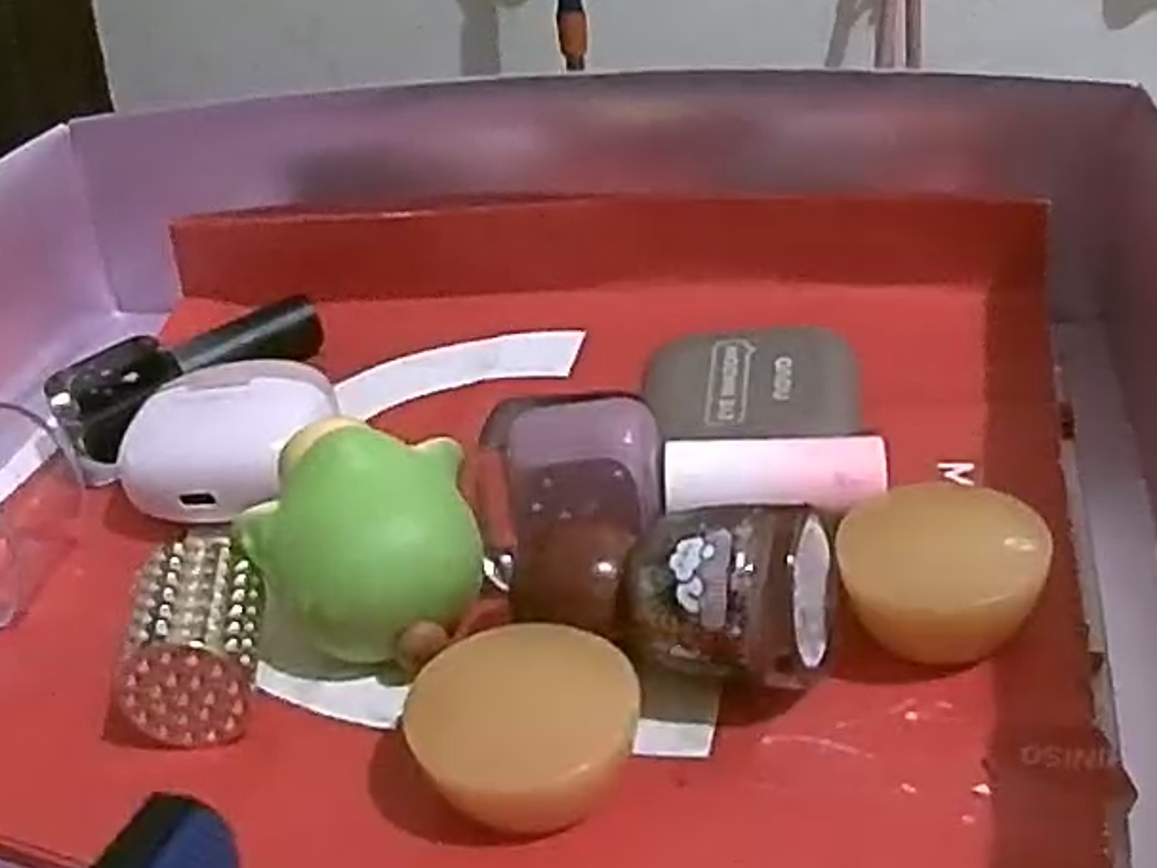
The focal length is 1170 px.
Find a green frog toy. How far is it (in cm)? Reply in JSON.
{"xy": [361, 548], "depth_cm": 19.6}
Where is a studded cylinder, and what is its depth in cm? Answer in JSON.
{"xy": [193, 643], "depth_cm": 18.0}
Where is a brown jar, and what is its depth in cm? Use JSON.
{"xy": [732, 586], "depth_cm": 18.1}
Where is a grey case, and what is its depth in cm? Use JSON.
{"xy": [755, 386], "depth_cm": 24.5}
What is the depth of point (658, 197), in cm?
29.8
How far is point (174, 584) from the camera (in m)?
0.190
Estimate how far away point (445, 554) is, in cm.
20.1
